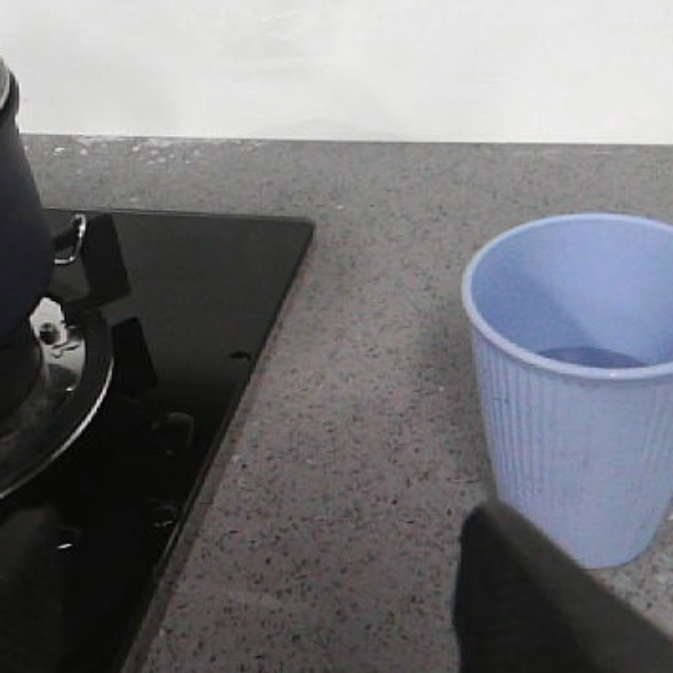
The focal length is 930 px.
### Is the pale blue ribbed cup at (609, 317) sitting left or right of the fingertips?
right

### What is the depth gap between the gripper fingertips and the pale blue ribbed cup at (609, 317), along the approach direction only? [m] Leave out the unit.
0.211

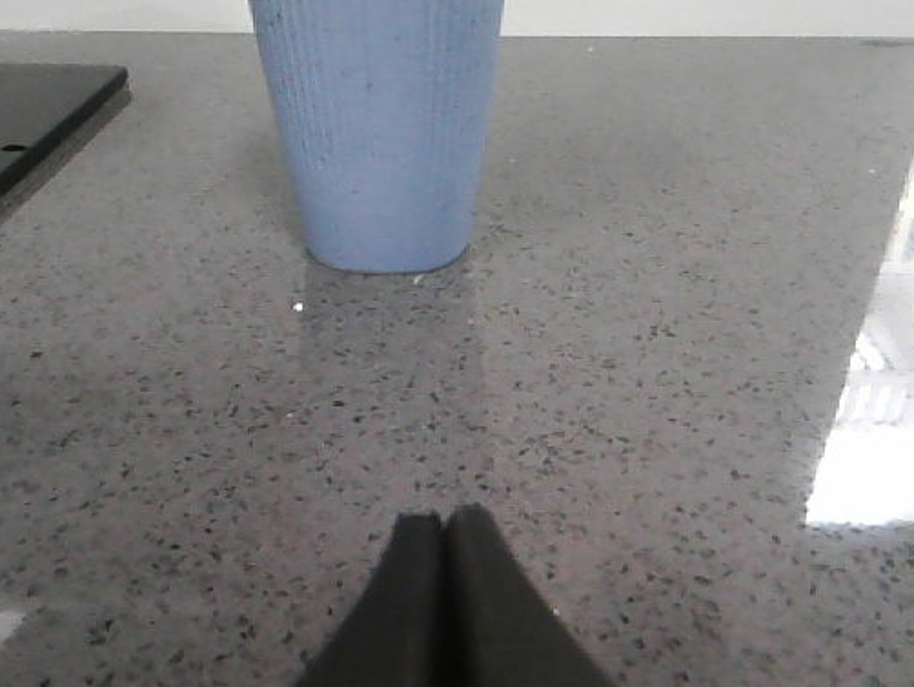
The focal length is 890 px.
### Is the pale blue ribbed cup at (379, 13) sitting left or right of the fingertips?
left

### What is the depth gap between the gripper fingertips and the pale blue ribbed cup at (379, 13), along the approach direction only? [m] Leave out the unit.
0.151

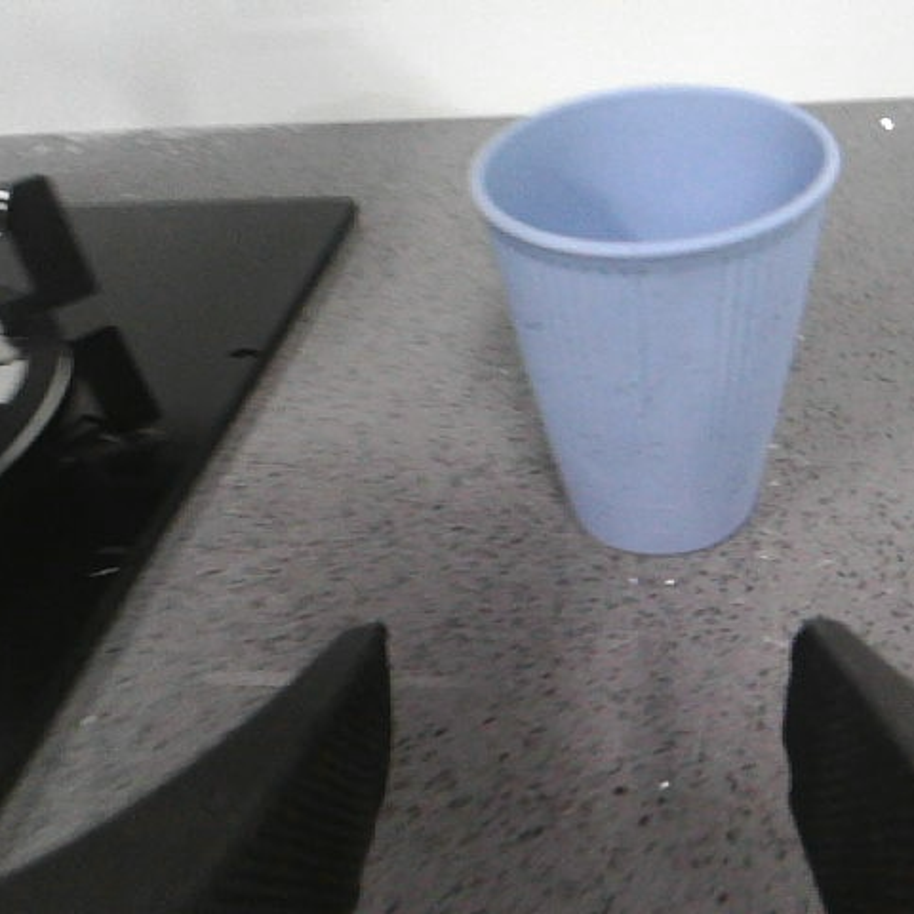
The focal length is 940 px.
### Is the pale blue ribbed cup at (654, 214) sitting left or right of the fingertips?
right

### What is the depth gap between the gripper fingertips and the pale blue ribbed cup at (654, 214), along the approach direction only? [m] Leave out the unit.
0.163

